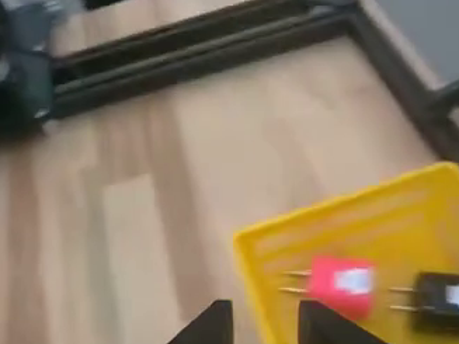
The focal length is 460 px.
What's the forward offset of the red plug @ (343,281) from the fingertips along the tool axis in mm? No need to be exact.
159
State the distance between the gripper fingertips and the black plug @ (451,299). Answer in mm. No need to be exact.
200
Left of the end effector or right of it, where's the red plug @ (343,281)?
right
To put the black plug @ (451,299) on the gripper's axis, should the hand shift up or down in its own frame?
down
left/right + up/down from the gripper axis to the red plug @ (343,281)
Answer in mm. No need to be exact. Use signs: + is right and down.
[63, 67]
